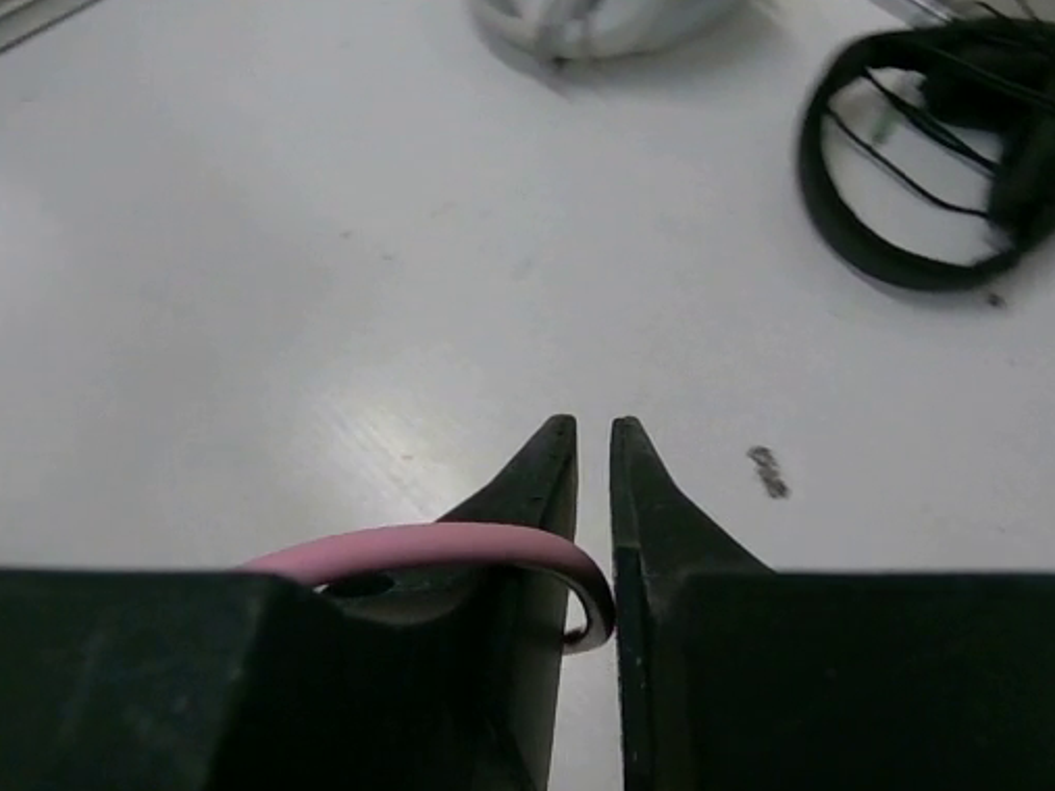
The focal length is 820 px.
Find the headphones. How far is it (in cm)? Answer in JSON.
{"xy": [1018, 80], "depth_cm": 44.9}
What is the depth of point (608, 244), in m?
0.468
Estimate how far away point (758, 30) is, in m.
0.549
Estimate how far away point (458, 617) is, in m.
0.069
